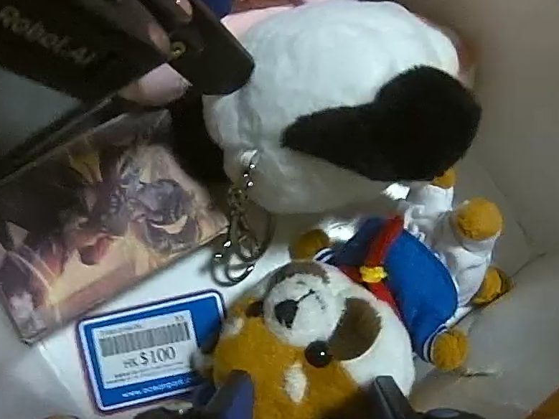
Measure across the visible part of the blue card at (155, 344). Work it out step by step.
Actual size ≈ 3.7 cm
Opposite edges: (146, 305), (169, 398)
Size in pixels = sqrt((169 - 146)^2 + (398 - 305)^2) = 96 px
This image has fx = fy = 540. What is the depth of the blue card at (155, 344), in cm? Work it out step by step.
Distance from the camera = focal length * actual size / size in pixels = 540 * 3.7 / 96 = 20.8 cm
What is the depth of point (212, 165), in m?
0.195
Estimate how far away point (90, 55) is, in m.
0.078
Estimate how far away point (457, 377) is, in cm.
18.4
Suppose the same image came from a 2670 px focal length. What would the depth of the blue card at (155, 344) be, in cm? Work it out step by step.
Distance from the camera = focal length * actual size / size in pixels = 2670 * 3.7 / 96 = 102.9 cm
